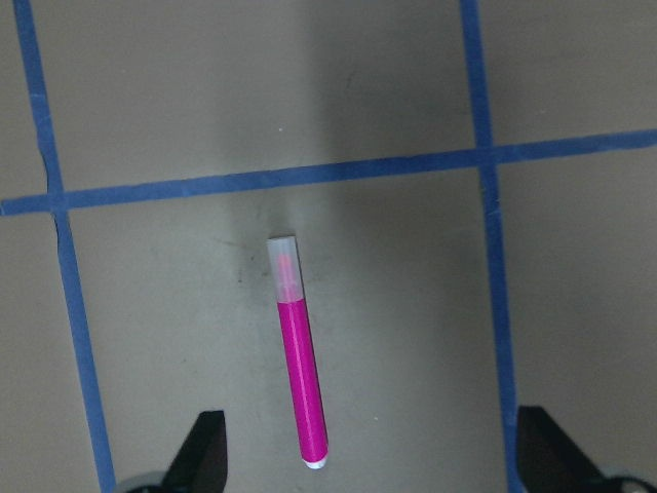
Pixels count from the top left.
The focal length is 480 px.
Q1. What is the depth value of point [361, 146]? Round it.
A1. Close to 10 in.

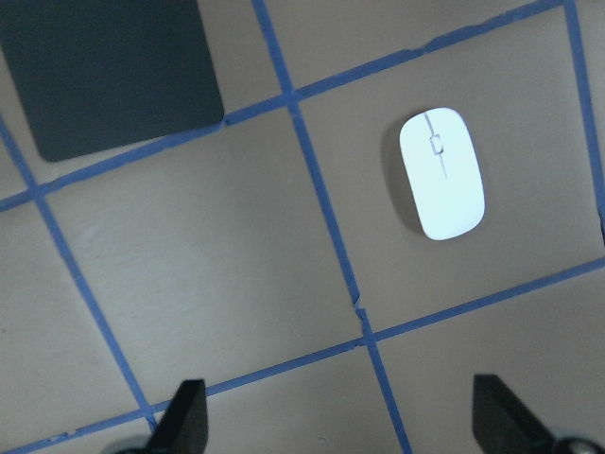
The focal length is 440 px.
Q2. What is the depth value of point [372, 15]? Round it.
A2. Close to 14 in.

